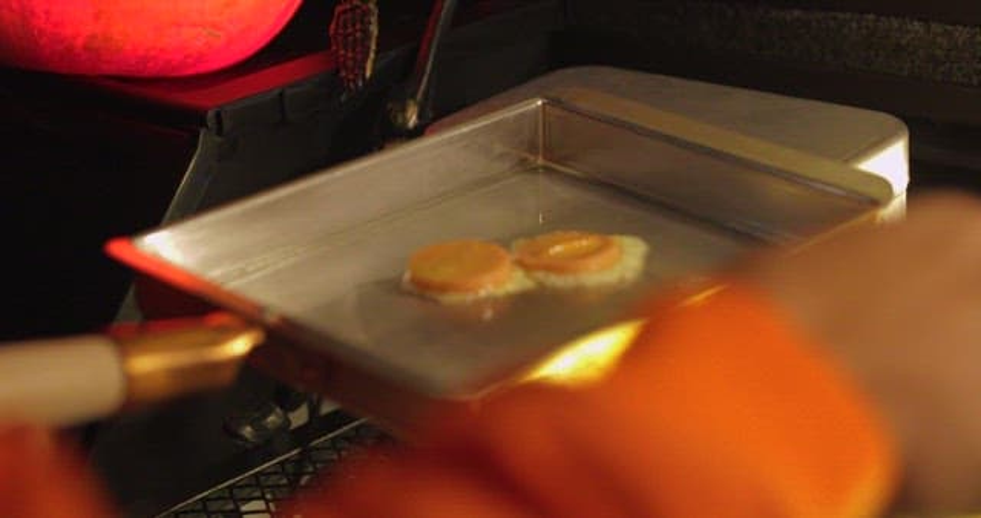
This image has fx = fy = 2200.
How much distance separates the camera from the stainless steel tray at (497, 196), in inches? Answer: 44.4 in
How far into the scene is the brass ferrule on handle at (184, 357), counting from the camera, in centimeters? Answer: 81.1 cm
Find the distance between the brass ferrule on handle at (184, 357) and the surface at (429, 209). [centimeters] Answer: 31.7 cm
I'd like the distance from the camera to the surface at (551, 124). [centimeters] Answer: 114.4 cm
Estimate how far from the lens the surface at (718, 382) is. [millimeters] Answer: 743 mm
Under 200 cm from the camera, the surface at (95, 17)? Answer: Yes
